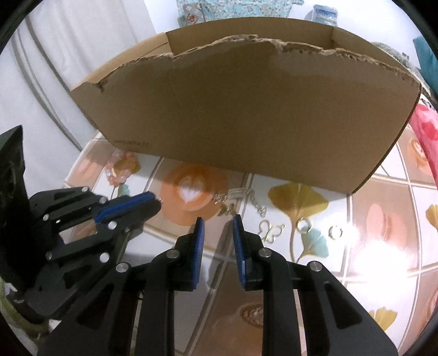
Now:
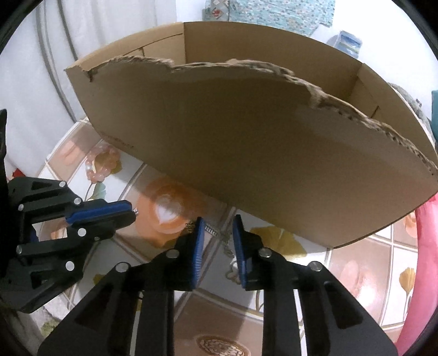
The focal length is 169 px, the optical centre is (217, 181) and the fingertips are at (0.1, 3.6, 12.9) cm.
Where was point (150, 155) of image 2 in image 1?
[166, 145]
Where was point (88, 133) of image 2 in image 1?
[102, 147]
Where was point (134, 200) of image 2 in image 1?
[157, 189]
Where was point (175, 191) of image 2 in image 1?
[195, 172]
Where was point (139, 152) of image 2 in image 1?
[154, 147]
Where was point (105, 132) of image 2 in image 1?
[120, 139]
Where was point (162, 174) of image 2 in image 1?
[179, 162]
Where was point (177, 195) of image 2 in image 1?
[197, 175]
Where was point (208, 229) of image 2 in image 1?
[232, 197]
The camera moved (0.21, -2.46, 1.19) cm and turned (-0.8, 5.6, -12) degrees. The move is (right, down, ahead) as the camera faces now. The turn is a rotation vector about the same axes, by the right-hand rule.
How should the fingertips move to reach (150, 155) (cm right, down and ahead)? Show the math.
In image 1: (166, 145)
Lens distortion: small
With the camera's turn undone = (166, 145) rotated by (0.8, -5.6, 12) degrees = (157, 129)
Shift in y = 129 − 155 = -26 px
Pixels from centre = 129 − 181 = -52 px
Depth = (focal length × move down − pixels from centre × move ahead) ÷ shift = (169 × (-2.46) − (-52) × 1.19) ÷ (-26) = (-415.74 − (-61.88)) ÷ (-26) = -353.86 ÷ (-26) = 13.6 cm
Right of the camera ≈ -5.7 cm
Down from the camera ≈ -2.2 cm
From the fingertips = (right, down, depth) − fingertips = (-5.7, -2.2, 13.6) − (0.1, 3.6, 12.9) = (-5.8, -5.8, 0.7) cm
Would the fingertips close on that exact spot? no
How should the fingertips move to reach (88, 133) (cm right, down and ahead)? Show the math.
In image 1: (102, 147)
Lens distortion: large, but it mostly cancels out here
With the camera's turn undone = (102, 147) rotated by (0.8, -5.6, 12) degrees = (87, 115)
Shift in y = 115 − 133 = -18 px
Pixels from centre = 115 − 181 = -66 px
Depth = (focal length × move down − pixels from centre × move ahead) ÷ shift = (169 × (-2.46) − (-66) × 1.19) ÷ (-18) = (-415.74 − (-78.54)) ÷ (-18) = -337.2 ÷ (-18) = 18.7 cm
Right of the camera ≈ -18.8 cm
Down from the camera ≈ -7.1 cm
From the fingertips = (right, down, depth) − fingertips = (-18.8, -7.1, 18.7) − (0.1, 3.6, 12.9) = (-18.9, -10.7, 5.8) cm
Would the fingertips close on that exact spot? no
